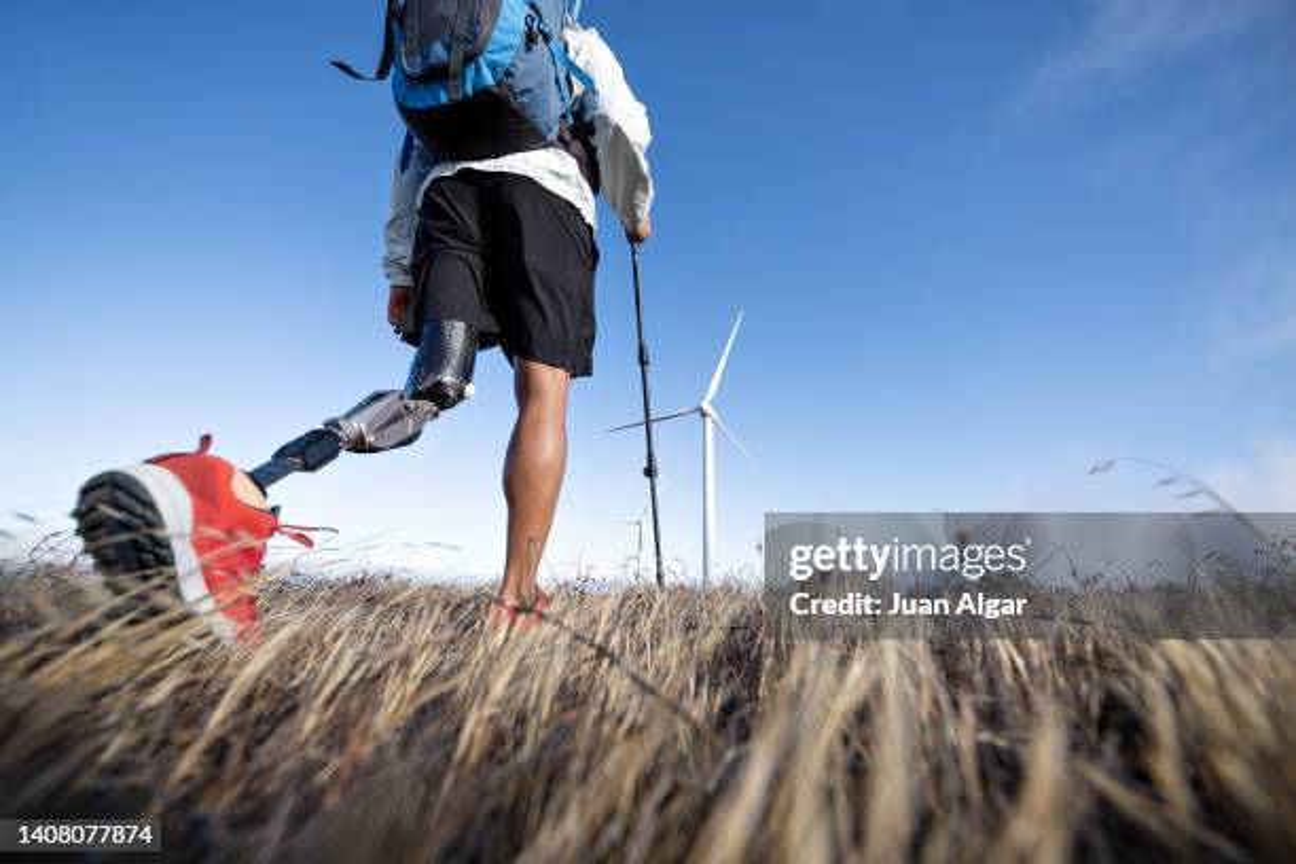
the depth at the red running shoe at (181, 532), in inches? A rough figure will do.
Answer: about 27 in
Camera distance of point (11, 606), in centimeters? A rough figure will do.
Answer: about 69 cm
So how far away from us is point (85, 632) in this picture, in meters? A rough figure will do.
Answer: about 0.65 m
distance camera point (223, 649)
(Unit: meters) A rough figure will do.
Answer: about 0.69 m
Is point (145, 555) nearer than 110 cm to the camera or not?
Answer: yes
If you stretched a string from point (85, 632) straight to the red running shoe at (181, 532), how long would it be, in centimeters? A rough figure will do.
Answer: about 11 cm
